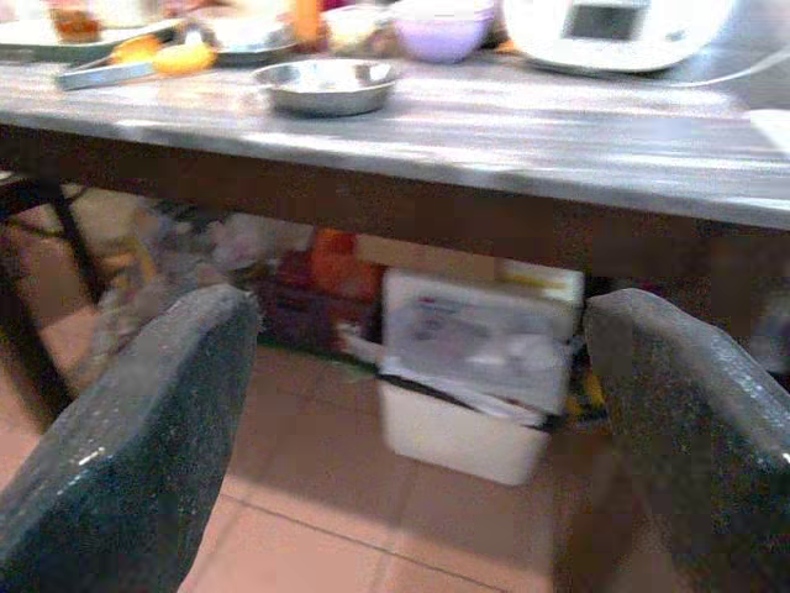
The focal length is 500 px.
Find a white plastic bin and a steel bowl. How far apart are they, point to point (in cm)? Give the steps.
White plastic bin: at (428, 429), depth ≈ 92.0 cm
Steel bowl: at (305, 95), depth ≈ 47.6 cm
Difference across the image ≈ 47.0 cm
Depth difference = 92.0 - 47.6 = 44.4 cm
Distance = √(difference across the image² + depth difference²) = √(47.0² + 44.4²) = 64.7 cm
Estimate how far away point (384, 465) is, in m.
0.993
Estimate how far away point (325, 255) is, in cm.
112.0
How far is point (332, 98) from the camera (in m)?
0.476
